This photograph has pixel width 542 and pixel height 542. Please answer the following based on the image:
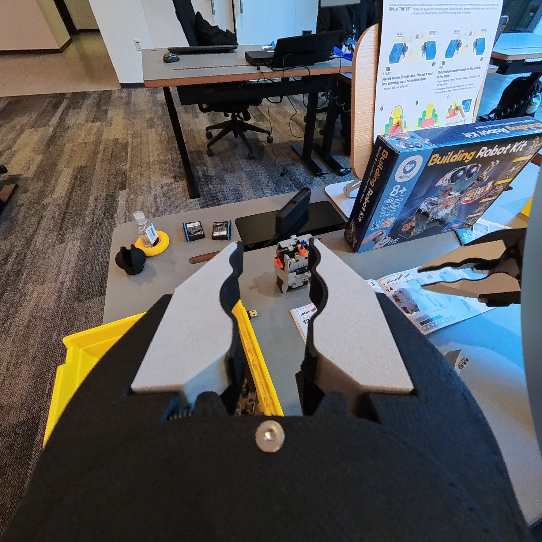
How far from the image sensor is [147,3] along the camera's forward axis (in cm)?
293.0

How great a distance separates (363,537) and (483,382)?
1.499 ft

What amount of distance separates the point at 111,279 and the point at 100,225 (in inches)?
57.43

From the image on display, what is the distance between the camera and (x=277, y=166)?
215.2 centimetres

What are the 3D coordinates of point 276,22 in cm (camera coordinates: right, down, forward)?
(8.5, -354.8, 340.3)

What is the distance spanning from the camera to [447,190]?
1.445ft

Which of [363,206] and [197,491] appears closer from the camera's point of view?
[197,491]

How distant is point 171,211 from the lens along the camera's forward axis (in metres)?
1.744

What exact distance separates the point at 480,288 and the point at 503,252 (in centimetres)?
5.4

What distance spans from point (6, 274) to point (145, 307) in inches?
60.94

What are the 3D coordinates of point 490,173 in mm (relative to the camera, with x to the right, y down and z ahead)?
(401, -181, 436)

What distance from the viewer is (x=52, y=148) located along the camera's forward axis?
2311 millimetres

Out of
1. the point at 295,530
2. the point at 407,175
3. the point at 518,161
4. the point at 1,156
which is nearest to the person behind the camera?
the point at 295,530

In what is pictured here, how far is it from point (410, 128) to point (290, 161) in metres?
1.898

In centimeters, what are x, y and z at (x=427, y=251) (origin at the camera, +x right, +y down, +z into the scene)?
(34.1, -4.4, 52.9)

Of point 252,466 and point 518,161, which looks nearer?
point 252,466

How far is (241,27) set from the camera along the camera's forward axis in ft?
10.871

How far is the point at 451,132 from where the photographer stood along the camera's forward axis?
1.262 ft

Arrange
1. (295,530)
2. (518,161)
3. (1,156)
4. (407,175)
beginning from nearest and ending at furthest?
1. (295,530)
2. (407,175)
3. (518,161)
4. (1,156)

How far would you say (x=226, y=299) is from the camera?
0.098m

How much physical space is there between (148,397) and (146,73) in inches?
66.35

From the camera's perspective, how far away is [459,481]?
1.86 inches

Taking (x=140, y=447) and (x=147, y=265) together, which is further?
(x=147, y=265)
